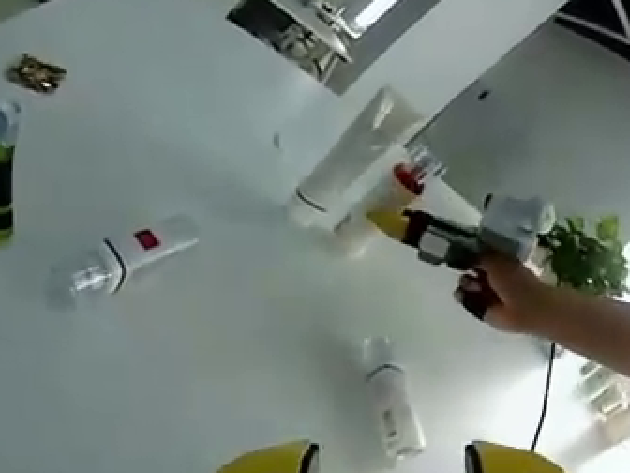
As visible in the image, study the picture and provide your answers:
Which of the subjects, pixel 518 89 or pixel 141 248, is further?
pixel 518 89

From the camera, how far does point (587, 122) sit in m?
2.441

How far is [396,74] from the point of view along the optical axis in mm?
2645

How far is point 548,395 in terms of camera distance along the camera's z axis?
645 millimetres

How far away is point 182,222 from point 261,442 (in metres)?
0.167

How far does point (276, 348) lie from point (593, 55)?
372.3 cm

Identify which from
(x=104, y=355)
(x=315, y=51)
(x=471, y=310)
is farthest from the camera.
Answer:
(x=315, y=51)

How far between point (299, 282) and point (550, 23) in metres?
4.159

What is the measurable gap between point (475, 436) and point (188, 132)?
0.483 metres

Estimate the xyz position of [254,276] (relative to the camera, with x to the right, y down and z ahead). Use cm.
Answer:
(-5.4, 3.5, 34.6)

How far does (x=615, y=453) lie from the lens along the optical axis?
72.1cm

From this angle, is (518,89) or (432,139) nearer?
(518,89)

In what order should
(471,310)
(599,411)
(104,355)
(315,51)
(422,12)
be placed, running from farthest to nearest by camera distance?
(315,51)
(422,12)
(599,411)
(471,310)
(104,355)

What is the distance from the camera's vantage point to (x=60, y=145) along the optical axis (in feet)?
0.929

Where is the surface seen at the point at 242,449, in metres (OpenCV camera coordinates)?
(-0.050, 0.129, 0.218)

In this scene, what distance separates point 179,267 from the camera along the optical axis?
295mm

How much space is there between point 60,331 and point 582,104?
11.273 ft

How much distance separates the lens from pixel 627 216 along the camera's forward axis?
2.016 m

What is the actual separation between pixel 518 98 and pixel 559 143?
680 millimetres

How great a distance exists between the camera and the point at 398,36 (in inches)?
97.85

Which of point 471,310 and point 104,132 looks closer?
point 104,132

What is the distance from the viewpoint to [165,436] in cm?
19.3

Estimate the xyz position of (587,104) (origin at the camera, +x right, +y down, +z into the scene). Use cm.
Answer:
(211.0, -111.6, 248.7)
